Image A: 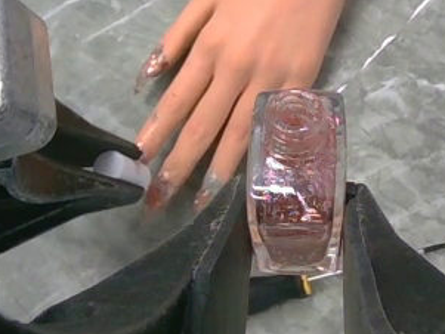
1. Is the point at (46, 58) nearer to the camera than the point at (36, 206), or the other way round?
The point at (46, 58)
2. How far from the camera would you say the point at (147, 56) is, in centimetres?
39.9 centimeters
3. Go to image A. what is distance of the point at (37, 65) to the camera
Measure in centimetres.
18.3 centimeters
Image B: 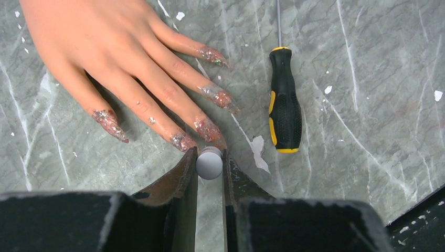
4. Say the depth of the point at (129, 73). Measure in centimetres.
16.5 centimeters
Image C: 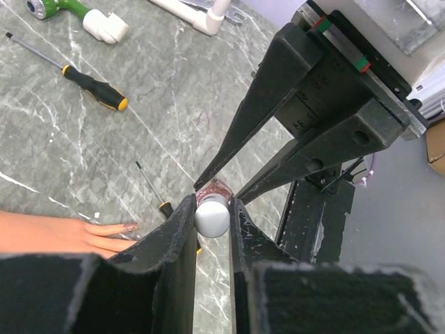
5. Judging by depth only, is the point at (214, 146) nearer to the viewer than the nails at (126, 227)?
No
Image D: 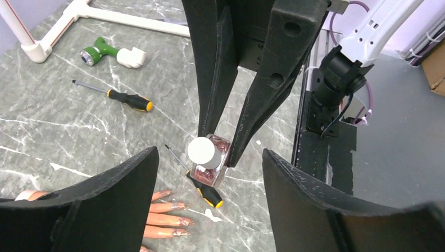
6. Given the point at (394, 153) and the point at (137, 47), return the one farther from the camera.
The point at (137, 47)
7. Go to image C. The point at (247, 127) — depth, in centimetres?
16.8 centimeters
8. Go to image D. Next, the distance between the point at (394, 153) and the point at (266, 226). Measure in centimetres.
33.7 centimeters
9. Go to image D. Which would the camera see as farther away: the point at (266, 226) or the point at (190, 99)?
The point at (190, 99)
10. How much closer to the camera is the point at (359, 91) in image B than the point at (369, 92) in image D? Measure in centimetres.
41.1 centimeters
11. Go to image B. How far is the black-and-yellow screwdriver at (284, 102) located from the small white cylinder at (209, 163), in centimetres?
8.3 centimeters
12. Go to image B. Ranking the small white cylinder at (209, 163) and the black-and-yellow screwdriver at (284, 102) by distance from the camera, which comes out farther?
The black-and-yellow screwdriver
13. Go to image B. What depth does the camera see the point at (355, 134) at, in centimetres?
20.2 centimeters
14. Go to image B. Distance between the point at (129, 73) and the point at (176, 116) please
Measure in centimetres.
4.8 centimeters
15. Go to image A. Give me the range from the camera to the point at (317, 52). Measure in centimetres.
34.7 centimeters
